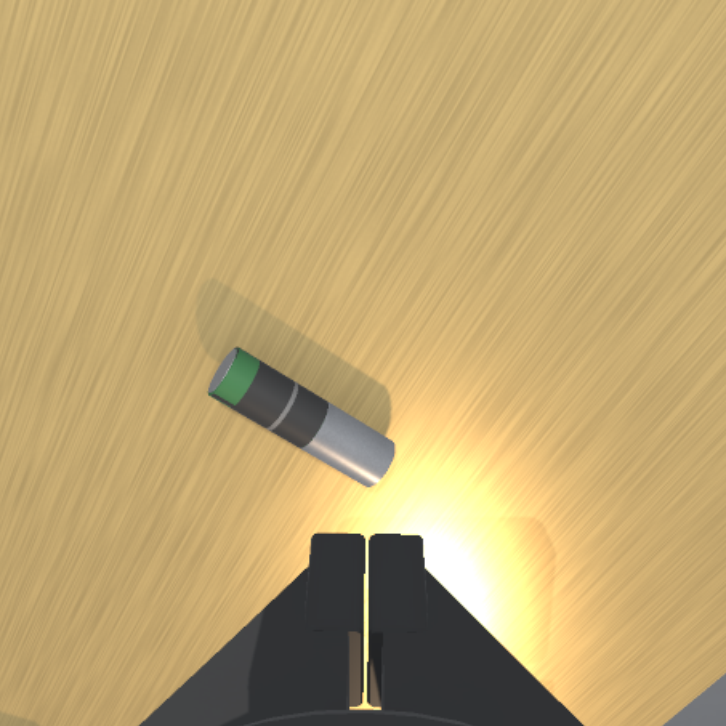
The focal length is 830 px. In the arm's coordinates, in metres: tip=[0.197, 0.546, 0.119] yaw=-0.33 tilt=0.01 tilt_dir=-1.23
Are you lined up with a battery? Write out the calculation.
Battery: at (302, 417)
Where the gripper would land: (366, 362)
Gap right in the picture ~ -0.016 m
Gap up in the picture ~ -0.008 m
Picture right, in the arm's axes = (cos(yaw), sin(yaw)) = (cos(-0.33), sin(-0.33)) = (0.946, -0.324)
Picture up, in the arm's axes = (-sin(yaw), cos(yaw)) = (0.324, 0.946)
Move = gap right * picture right + gap up * picture up = -0.016 * (0.946, -0.324) + (-0.008) * (0.324, 0.946) = (-0.018, -0.002) m
Target = tip + move = (0.197, 0.546) + (-0.018, -0.002) = (0.179, 0.544) m
Length of the move = sqrt((-0.018)**2 + (-0.002)**2) = 0.018 m
Lined up (within 0.02 m)? 0.018 < 0.02, so yes
